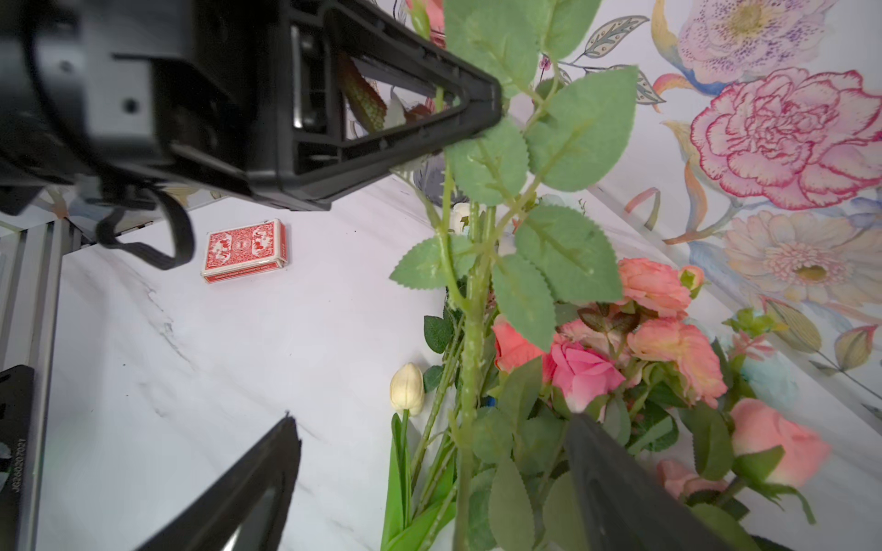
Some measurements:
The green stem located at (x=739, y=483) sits 11.4 in from the gripper's fingertips.
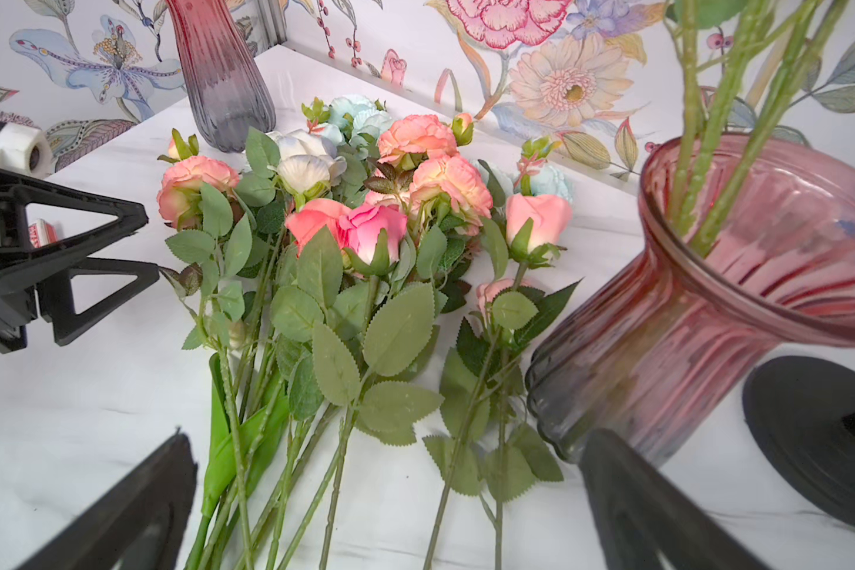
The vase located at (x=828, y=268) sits 7.9 in from the gripper's fingertips.
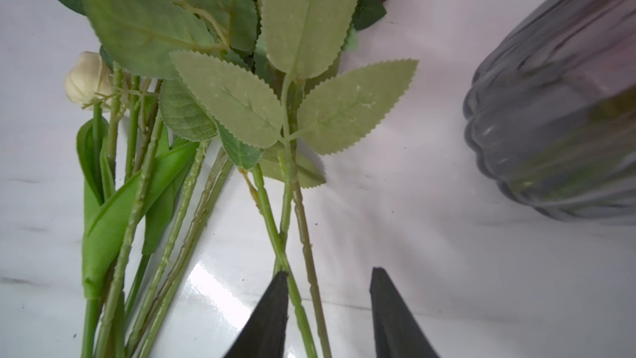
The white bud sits 8.3 in from the gripper's fingertips.
